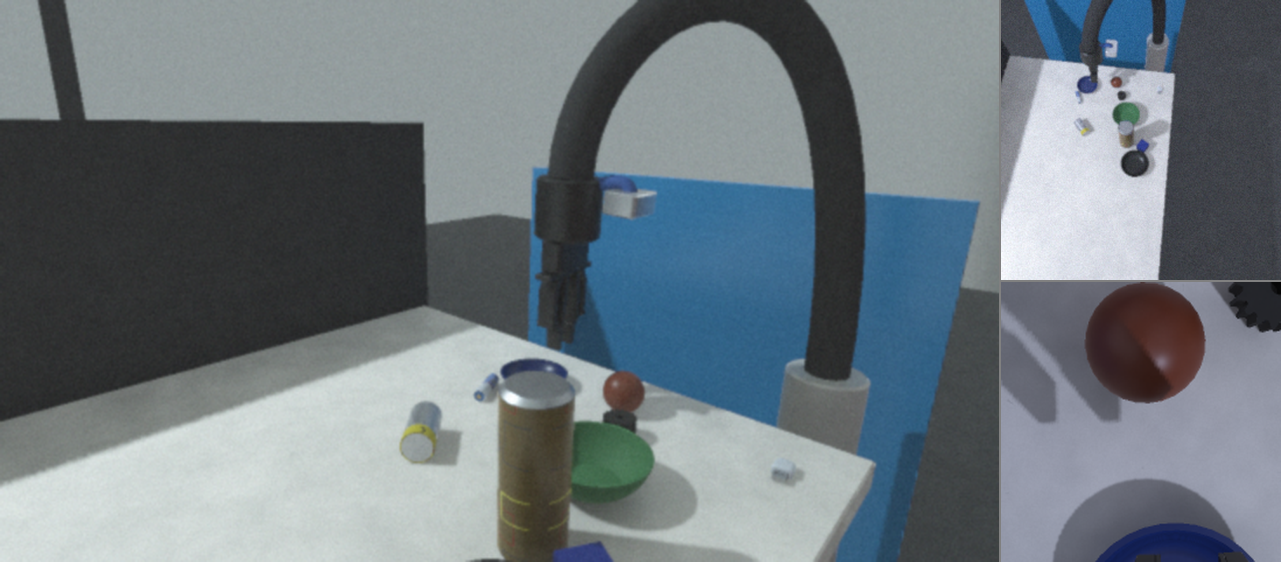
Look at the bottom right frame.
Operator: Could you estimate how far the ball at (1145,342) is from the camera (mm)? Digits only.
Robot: 168
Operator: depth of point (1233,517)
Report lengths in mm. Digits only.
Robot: 222
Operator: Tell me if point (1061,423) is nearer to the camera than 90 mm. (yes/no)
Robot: No.
